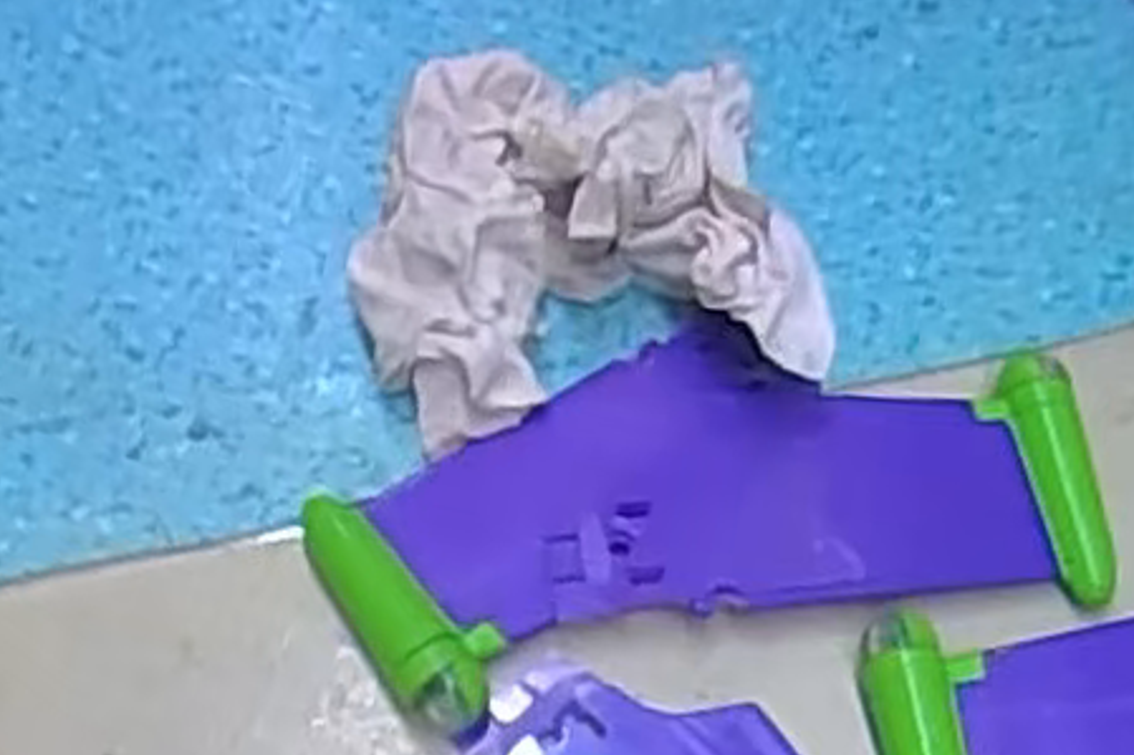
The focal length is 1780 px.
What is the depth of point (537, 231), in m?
0.277
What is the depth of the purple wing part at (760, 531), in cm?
28.9
